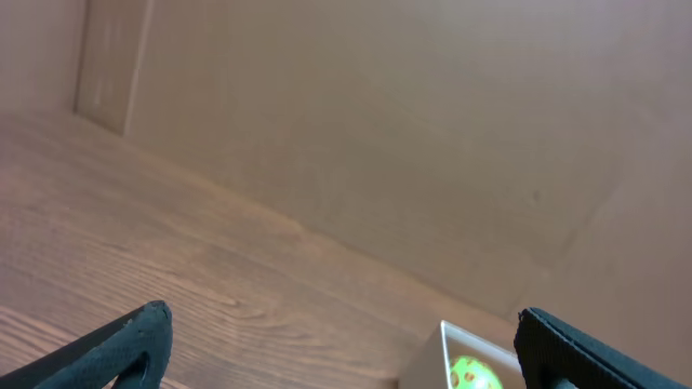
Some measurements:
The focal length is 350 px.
Q: how much further does the gripper need to advance to be level with the green numbered ball
A: 16.2 centimeters
Q: Which way is the green numbered ball from the gripper, left or right?
A: Right
Q: Vertically, in the tool's frame, how far is it from the tool tip's line to the green numbered ball?
A: Down by 23.0 centimeters
